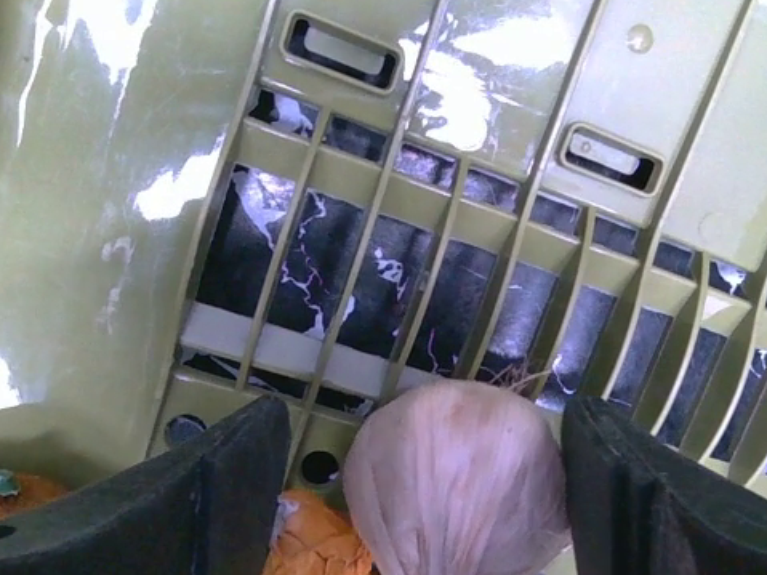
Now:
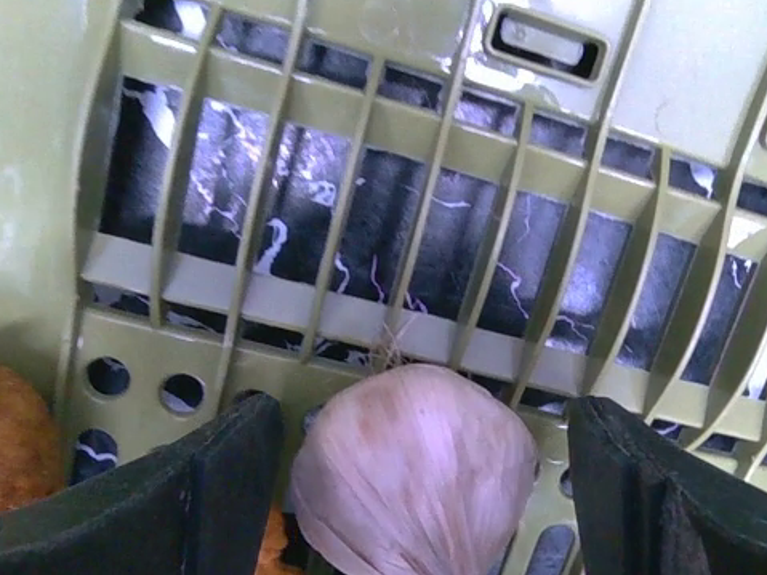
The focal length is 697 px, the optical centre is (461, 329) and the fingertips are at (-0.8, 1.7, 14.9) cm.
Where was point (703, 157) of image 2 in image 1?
[737, 262]
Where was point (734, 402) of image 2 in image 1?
[754, 479]
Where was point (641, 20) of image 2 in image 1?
[694, 143]
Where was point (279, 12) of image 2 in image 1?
[382, 117]
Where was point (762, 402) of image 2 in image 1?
out of view
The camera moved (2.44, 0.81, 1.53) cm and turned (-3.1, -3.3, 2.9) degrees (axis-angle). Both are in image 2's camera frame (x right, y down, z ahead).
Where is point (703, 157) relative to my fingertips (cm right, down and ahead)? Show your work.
Match in image 1: (737, 262)
Lens distortion: small
Without the rotation = (737, 262) rotated by (3.1, 3.3, -2.9) degrees = (782, 206)
Parallax in x = 782 - 703 = 79 px
Pixels from centre = 782 - 461 = 321 px
Depth = (focal length * move right - pixels from centre * move ahead) / parallax = (697 * 2.44 - 321 * 1.53) / 79 = (1700.68 - 491.13) / 79 = 1209.55 / 79 = 15.3 cm
Right of the camera = (x - centre x) * depth / focal length = (703 - 461) * 15.3 / 697 = 5.3 cm
Down from the camera = (y - centre y) * depth / focal length = (157 - 329) * 15.3 / 697 = -3.8 cm
Offset = (right, down, depth) - fingertips = (5.3, -3.8, 15.3) - (-0.8, 1.7, 14.9) = (6.1, -5.5, 0.4) cm
Between the fingers? no
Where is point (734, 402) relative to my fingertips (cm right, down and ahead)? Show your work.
Match in image 1: (754, 479)
Lens distortion: small
Without the rotation = (754, 479) rotated by (3.1, 3.3, -2.9) degrees = (806, 427)
Parallax in x = 806 - 734 = 72 px
Pixels from centre = 806 - 461 = 345 px
Depth = (focal length * move right - pixels from centre * move ahead) / parallax = (697 * 2.44 - 345 * 1.53) / 72 = (1700.68 - 527.85) / 72 = 1172.83 / 72 = 16.3 cm
Right of the camera = (x - centre x) * depth / focal length = (734 - 461) * 16.3 / 697 = 6.4 cm
Down from the camera = (y - centre y) * depth / focal length = (402 - 329) * 16.3 / 697 = 1.7 cm
Offset = (right, down, depth) - fingertips = (6.4, 1.7, 16.3) - (-0.8, 1.7, 14.9) = (7.2, 0.0, 1.4) cm
Between the fingers? no
